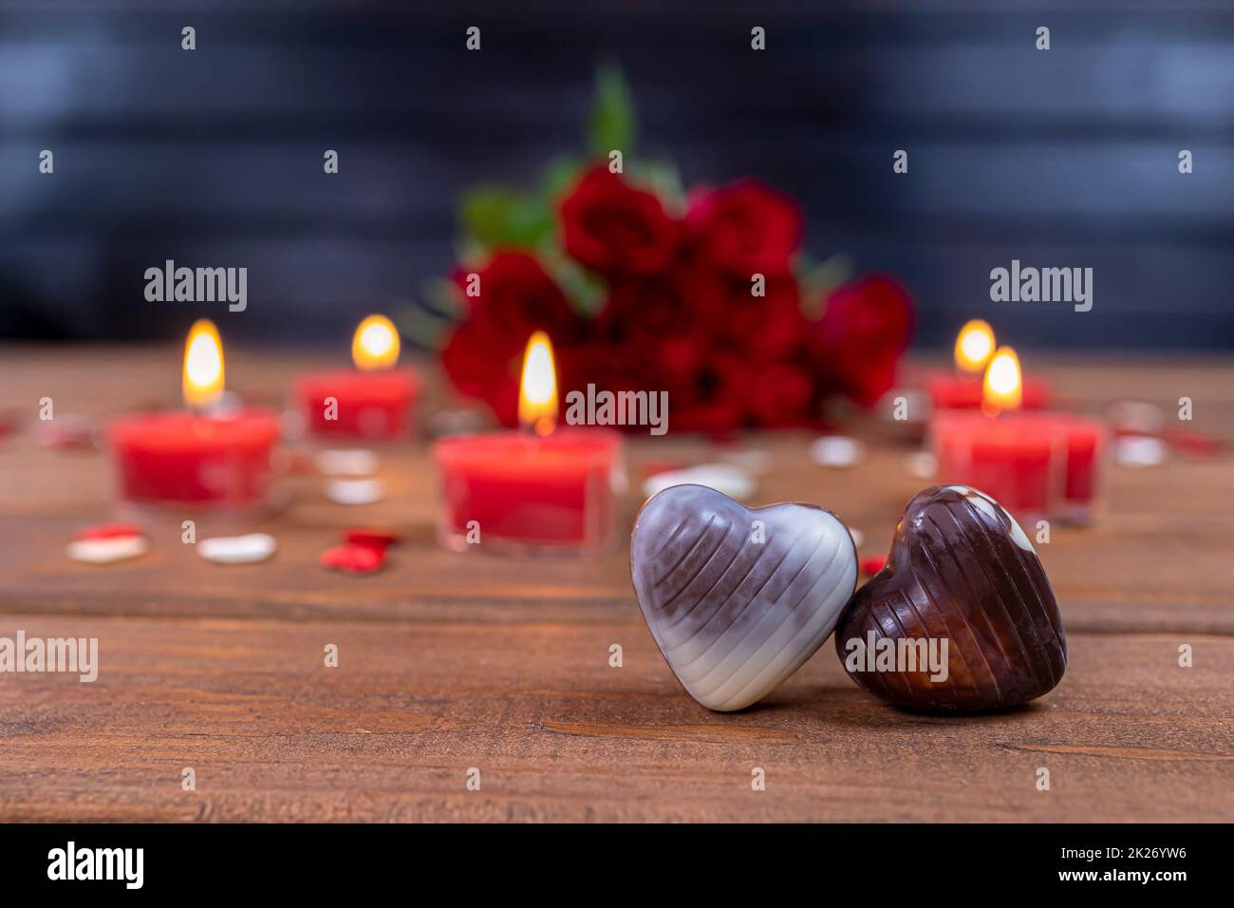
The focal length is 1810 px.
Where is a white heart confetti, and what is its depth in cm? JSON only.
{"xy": [704, 477], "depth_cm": 39.1}
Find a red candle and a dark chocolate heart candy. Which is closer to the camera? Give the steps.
Red candle: pixel (530, 479), depth ≈ 34.4 cm
Dark chocolate heart candy: pixel (957, 612), depth ≈ 26.3 cm
Compare the depths: 26.3 < 34.4
Answer: dark chocolate heart candy
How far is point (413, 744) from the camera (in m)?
0.258
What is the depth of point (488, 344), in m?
0.452
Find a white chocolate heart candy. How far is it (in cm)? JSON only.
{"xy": [737, 590], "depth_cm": 26.4}
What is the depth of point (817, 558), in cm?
26.4
